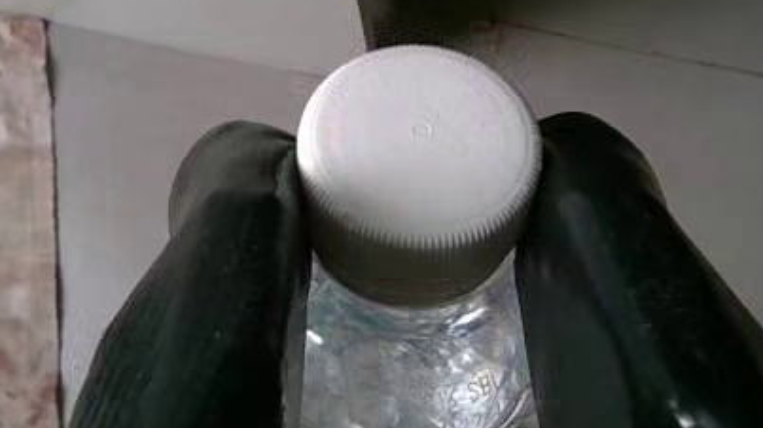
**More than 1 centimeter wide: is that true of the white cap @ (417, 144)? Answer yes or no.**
yes

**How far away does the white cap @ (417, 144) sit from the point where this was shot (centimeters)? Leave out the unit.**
8.5

